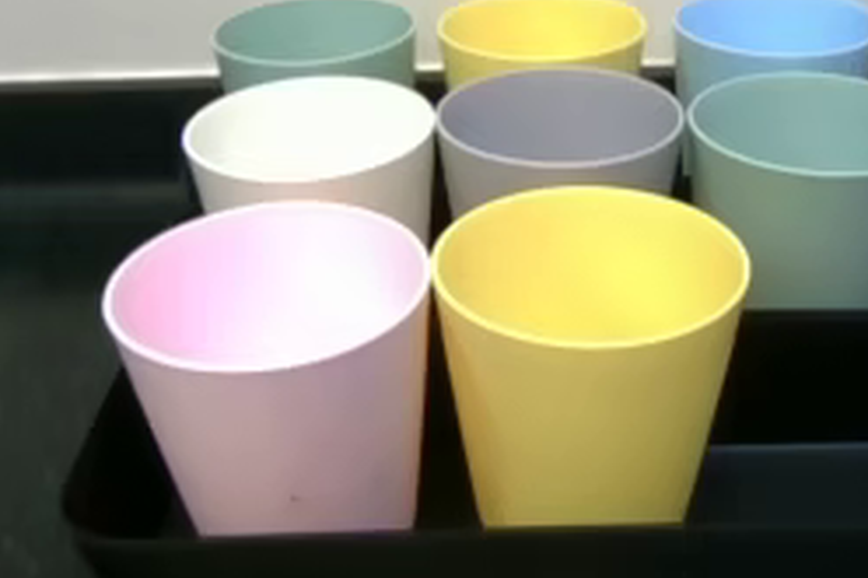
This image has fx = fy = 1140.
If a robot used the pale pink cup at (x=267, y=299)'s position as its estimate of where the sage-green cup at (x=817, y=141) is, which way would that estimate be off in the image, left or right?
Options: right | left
left

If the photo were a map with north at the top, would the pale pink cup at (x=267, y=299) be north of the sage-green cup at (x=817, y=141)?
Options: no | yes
no

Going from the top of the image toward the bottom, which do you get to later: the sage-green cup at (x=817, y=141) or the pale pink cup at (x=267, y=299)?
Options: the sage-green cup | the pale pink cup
the pale pink cup

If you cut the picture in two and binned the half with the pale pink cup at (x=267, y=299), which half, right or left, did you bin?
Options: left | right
left

